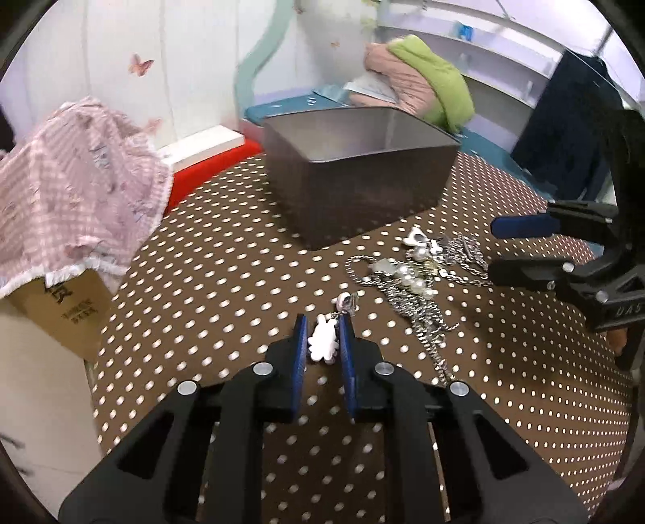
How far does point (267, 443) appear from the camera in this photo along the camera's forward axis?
0.09 metres

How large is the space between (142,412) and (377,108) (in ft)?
1.01

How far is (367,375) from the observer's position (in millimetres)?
78

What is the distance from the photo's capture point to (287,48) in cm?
106.0

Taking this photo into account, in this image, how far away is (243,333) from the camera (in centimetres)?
13.1

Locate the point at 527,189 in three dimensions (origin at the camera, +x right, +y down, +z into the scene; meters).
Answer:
(0.323, -0.110, 0.277)

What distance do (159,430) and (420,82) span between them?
1.41 m

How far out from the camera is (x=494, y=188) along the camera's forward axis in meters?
0.26

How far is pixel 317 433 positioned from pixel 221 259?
12.7 centimetres

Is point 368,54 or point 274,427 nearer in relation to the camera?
point 274,427

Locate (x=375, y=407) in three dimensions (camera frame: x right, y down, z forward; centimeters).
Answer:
(1.6, 4.6, 6.5)

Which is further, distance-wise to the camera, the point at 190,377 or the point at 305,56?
the point at 305,56

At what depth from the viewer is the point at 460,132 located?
1230 mm

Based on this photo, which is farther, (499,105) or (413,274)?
(499,105)

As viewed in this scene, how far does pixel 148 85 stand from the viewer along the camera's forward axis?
73.6 cm

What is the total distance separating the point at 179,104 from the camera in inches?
36.65

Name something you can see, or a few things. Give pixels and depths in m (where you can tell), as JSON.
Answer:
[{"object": "cardboard box", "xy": [61, 298]}, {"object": "dark metal tin", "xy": [359, 190], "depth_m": 0.149}, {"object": "white bear-shaped charm", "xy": [323, 343], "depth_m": 0.123}]

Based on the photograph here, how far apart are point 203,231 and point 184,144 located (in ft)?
3.82
